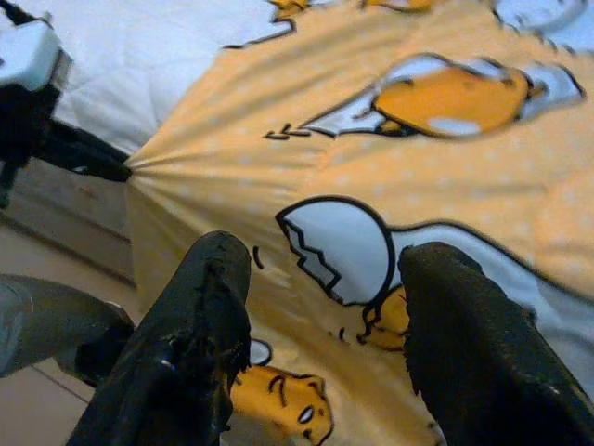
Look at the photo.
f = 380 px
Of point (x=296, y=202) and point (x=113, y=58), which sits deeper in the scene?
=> point (x=113, y=58)
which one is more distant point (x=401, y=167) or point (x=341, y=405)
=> point (x=341, y=405)
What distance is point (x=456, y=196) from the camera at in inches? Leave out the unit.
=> 12.9
